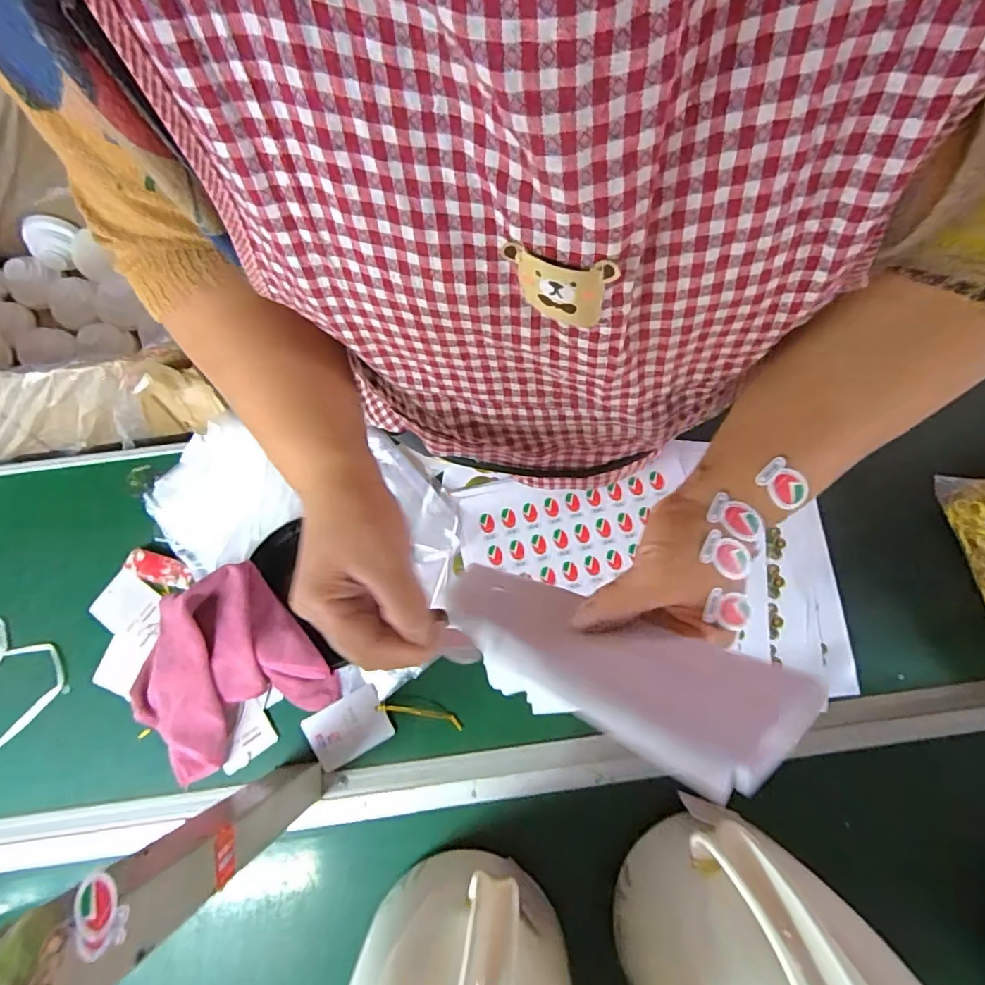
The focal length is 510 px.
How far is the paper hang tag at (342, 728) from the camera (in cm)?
45.9
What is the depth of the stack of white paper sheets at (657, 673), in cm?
26.8
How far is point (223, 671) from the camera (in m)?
0.431
